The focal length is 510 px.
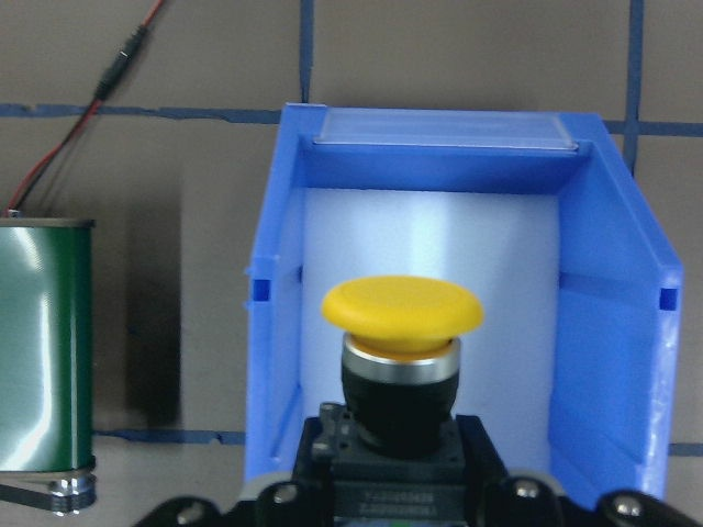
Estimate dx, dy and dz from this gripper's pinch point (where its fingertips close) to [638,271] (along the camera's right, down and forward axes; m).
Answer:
(0.130, -0.054, 0.096)

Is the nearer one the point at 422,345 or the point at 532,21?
the point at 422,345

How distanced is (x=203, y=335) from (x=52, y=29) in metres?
0.248

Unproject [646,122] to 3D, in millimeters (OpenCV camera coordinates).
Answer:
(209, -100, 367)

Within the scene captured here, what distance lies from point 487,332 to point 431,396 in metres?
0.227

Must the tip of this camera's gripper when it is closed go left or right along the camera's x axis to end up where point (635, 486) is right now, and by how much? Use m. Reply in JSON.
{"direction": "right", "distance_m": 0.127}

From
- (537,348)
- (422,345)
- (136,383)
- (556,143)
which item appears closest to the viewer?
(422,345)

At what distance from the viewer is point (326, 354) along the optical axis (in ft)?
1.136

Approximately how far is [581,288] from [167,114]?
12.09 inches

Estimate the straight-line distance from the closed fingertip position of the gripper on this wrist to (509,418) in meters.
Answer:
0.217

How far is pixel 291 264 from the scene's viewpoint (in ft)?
0.955

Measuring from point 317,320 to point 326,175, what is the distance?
9.8 cm

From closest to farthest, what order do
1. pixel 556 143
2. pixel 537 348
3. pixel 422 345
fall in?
pixel 422 345 < pixel 556 143 < pixel 537 348

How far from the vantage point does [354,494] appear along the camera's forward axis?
0.402 feet

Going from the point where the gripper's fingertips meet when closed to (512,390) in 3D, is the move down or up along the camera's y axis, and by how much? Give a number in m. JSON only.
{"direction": "down", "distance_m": 0.029}

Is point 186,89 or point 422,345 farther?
point 186,89

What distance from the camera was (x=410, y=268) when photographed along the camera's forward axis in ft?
1.132

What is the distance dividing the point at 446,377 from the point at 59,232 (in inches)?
10.45

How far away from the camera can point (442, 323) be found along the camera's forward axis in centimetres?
13.2

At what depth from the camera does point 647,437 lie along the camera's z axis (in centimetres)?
24.5

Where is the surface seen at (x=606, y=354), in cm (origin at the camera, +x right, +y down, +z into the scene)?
(13.9, 5.3, 28.4)

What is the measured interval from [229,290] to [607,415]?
25.9cm

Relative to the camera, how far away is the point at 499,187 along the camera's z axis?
336 mm

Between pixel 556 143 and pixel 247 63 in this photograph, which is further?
pixel 247 63

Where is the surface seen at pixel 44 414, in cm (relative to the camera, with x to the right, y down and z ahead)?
(-18.9, 9.3, 30.5)

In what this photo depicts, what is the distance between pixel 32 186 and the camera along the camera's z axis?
0.369 meters

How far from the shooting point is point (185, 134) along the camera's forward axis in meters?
0.368
